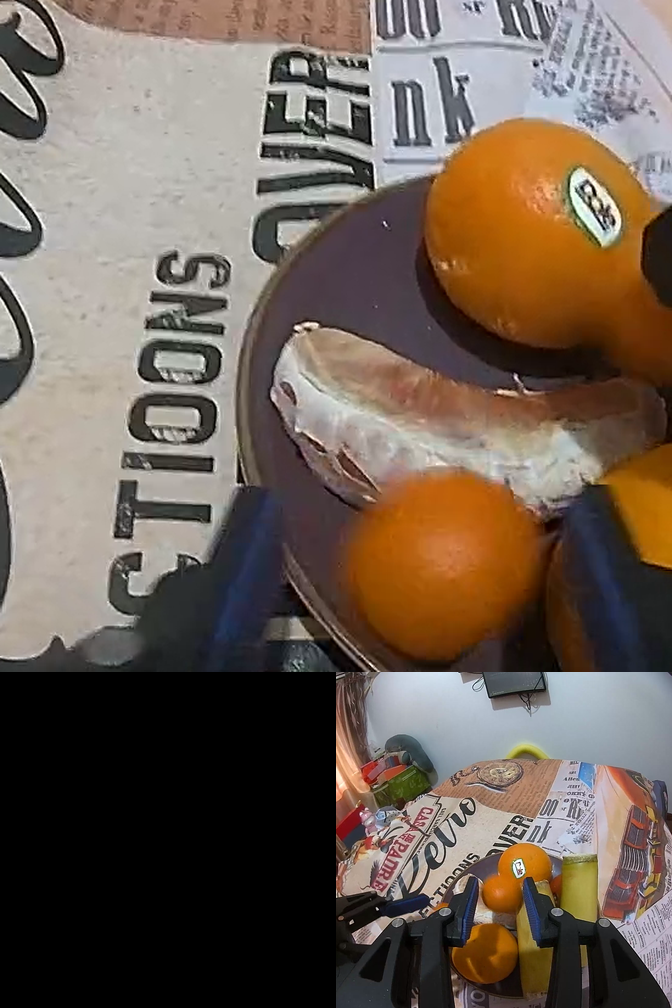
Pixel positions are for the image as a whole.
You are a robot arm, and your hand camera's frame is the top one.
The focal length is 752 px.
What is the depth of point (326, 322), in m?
0.192
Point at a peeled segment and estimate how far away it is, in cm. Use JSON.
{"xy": [452, 426], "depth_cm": 16.4}
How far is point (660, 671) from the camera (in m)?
0.073
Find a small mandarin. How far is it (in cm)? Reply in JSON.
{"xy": [442, 566], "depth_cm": 13.1}
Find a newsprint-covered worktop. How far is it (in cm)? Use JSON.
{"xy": [38, 262], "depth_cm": 20.8}
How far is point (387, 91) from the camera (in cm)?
29.7
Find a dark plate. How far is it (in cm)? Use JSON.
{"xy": [306, 311], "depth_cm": 19.1}
